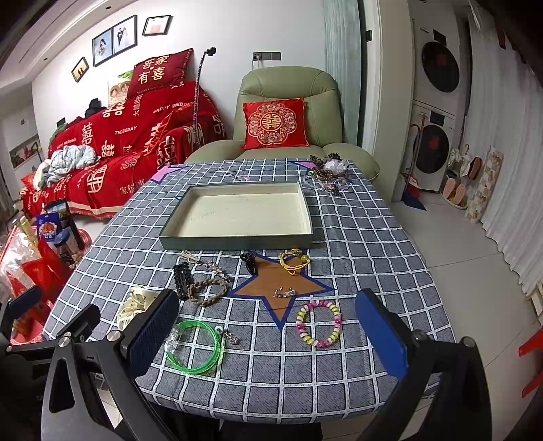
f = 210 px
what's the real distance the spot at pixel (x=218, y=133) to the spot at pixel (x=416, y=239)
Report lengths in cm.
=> ~181.1cm
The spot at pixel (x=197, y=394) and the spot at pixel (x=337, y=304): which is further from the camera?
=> the spot at pixel (x=337, y=304)
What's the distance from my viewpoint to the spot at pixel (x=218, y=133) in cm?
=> ~167.3cm
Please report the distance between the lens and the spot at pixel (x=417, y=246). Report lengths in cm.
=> ~112.7cm
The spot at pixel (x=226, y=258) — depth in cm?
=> ~36.5cm
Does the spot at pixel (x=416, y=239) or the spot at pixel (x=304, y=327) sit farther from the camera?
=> the spot at pixel (x=416, y=239)
